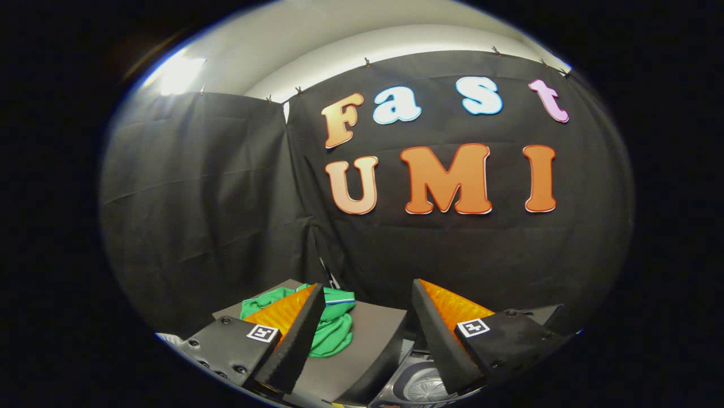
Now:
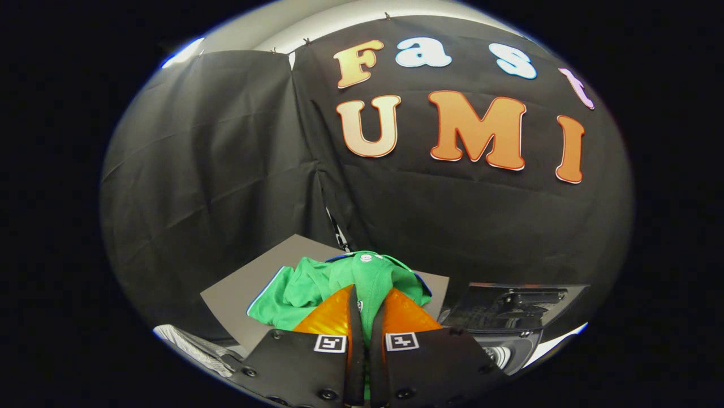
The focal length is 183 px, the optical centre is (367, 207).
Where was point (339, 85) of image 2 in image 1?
[327, 145]
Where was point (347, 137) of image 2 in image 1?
[335, 196]
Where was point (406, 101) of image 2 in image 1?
[383, 161]
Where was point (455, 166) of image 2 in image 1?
[428, 217]
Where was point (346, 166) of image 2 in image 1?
[336, 221]
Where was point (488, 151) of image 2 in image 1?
[456, 200]
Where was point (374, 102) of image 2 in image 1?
[356, 163]
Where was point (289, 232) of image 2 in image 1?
[286, 277]
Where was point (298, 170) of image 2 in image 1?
[295, 224]
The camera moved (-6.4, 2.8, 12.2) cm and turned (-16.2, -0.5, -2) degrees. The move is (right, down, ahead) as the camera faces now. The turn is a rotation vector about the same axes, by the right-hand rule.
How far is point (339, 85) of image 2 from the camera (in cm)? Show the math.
In image 1: (327, 145)
Lens distortion: too large to triangulate
Depth by eye ≈ 65.9 cm
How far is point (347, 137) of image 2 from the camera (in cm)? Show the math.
In image 1: (335, 196)
Lens distortion: too large to triangulate
Depth by eye ≈ 82.1 cm
